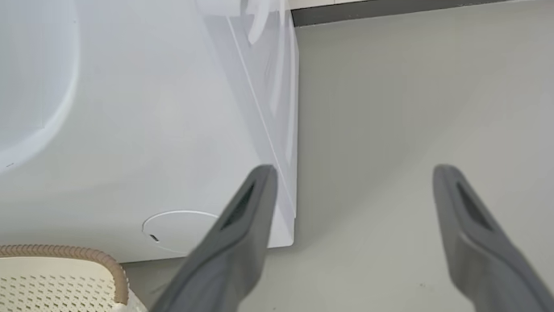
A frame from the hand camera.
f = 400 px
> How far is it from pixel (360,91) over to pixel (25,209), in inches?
Around 21.3in
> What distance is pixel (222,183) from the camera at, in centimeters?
Around 43.3cm
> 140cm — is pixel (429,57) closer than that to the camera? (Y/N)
Y
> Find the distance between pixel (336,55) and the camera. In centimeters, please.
Around 84.5cm
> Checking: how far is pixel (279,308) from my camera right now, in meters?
Around 0.520m
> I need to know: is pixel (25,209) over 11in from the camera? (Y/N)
Y
